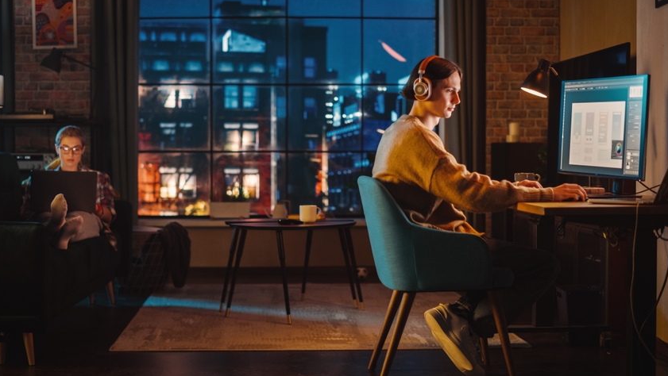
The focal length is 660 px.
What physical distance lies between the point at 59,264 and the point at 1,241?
357mm

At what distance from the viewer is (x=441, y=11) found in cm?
561

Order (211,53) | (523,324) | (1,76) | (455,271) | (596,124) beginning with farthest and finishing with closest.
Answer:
1. (211,53)
2. (1,76)
3. (523,324)
4. (596,124)
5. (455,271)

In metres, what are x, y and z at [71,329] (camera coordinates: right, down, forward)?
(-1.39, 0.75, 3.46)

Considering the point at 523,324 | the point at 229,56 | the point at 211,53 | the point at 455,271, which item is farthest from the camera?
the point at 229,56

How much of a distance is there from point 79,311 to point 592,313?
2888mm

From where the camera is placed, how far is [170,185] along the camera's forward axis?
602 cm

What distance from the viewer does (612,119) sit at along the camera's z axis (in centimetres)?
272

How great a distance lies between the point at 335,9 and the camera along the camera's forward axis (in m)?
8.61

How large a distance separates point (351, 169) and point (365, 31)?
1.91 m

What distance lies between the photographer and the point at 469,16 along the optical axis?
5.30m

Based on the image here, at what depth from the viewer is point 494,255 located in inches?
101

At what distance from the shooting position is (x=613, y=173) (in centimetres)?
271

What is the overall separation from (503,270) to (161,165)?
4.20 metres

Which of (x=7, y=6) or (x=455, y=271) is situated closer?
(x=455, y=271)

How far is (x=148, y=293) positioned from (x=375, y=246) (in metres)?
2.44

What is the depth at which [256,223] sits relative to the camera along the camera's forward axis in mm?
3780

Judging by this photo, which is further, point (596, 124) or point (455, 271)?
point (596, 124)

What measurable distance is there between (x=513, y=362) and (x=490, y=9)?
3.57 meters

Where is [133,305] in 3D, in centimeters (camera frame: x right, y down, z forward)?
(-127, 74, 415)

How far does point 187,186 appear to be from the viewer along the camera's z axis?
20.0 feet

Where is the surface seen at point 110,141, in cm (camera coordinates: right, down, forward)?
(-175, -36, 511)
